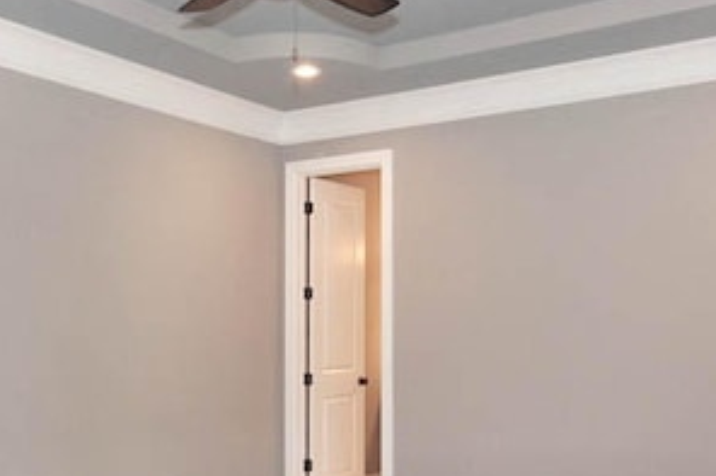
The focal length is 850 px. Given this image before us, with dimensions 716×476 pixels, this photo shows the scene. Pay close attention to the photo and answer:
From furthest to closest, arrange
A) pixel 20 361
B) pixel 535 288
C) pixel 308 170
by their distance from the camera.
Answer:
pixel 308 170 → pixel 535 288 → pixel 20 361

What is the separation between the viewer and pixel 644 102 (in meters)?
4.69

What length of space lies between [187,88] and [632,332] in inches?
116

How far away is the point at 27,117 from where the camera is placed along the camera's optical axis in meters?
4.34

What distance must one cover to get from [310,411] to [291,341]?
1.68 ft

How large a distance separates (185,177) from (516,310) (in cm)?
216

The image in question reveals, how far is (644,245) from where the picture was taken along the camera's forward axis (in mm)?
4613

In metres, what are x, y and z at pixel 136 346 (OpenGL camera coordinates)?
(-1.27, -0.63, -4.81)

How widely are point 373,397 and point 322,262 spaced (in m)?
2.05

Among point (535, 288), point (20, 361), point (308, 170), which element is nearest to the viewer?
point (20, 361)

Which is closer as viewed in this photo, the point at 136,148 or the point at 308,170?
the point at 136,148

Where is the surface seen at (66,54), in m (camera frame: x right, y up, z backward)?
(-1.52, 0.94, -4.52)

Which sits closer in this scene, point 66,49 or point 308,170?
point 66,49

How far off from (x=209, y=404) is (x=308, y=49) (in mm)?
2232

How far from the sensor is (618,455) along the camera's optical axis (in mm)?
4556

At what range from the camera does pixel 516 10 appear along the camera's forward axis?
440cm

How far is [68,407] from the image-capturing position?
438 centimetres

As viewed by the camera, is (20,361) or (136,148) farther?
(136,148)

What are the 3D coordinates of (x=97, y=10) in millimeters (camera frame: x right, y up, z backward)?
(-1224, 1055, -4110)

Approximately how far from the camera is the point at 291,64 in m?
4.83

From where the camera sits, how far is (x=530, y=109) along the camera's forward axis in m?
5.05

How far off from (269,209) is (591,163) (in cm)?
221

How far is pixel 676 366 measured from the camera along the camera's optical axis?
4.45 metres
